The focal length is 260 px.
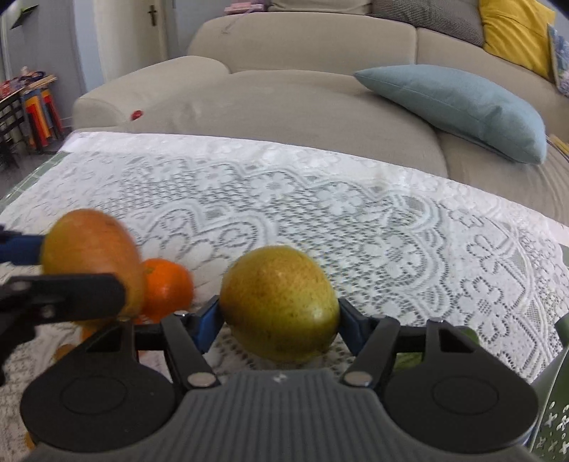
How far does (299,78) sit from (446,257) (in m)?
0.646

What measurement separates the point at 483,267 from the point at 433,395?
0.224 meters

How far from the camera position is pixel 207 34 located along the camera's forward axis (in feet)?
2.970

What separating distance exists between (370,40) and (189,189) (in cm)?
93.9

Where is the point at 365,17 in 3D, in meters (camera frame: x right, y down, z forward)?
(0.329, -0.859, 0.724)

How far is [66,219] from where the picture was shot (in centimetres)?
9.4

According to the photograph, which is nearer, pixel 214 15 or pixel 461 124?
pixel 461 124

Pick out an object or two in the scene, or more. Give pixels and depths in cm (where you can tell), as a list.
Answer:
- green vegetable (408, 359)
- blushed mango (92, 259): 9.2 cm
- orange (165, 288): 15.6 cm
- green patterned bowl (554, 391)

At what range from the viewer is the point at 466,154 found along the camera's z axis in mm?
392

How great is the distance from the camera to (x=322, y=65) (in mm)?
849

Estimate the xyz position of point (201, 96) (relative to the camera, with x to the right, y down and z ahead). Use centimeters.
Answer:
(-19.5, -35.3, 56.8)

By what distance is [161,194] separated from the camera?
287 millimetres

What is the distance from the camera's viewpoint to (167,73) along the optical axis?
732 mm

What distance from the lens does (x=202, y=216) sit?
255mm

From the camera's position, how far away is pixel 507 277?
7.47 inches

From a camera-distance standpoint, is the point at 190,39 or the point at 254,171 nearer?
the point at 254,171

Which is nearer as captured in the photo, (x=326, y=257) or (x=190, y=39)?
(x=326, y=257)

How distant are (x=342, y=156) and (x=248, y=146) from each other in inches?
5.26
